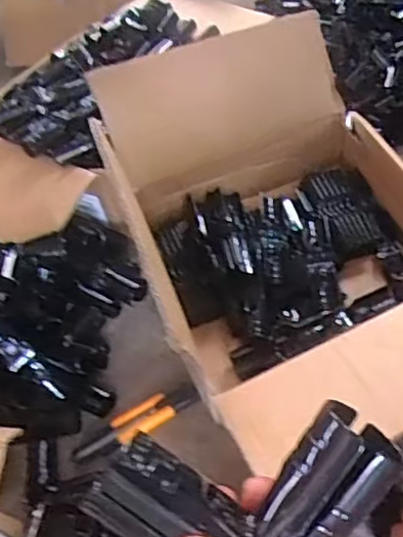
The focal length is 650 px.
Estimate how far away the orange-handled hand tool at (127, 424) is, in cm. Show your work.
Edge pixels: (71, 457), (196, 390)
Real size parallel to the image plane ≈ 16.6 cm
Size in pixels = sqrt((196 - 71)^2 + (457 - 390)^2) = 142 px
Distance from the camera = focal length * real size / size in pixels = 650 * 16.6 / 142 = 76.0 cm
